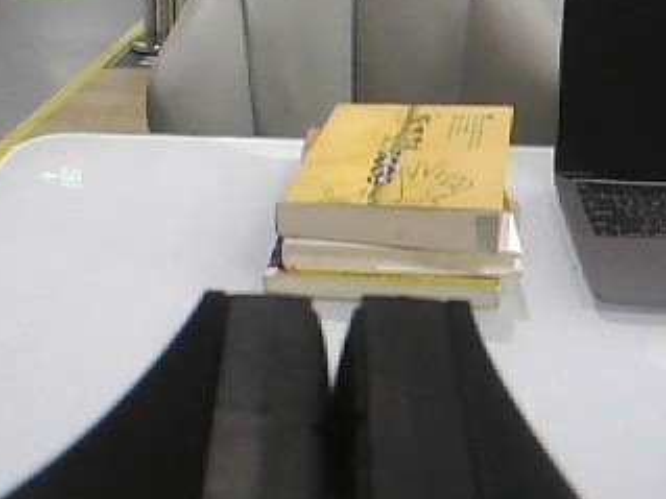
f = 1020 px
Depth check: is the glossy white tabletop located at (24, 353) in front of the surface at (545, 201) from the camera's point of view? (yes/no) Yes.
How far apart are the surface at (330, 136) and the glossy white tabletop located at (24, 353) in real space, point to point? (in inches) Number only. 11.1
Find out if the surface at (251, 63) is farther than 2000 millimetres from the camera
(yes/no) No.
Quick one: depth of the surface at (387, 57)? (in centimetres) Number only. 119.2
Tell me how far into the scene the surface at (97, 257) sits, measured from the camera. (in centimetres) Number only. 72.9
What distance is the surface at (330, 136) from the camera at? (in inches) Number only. 30.5
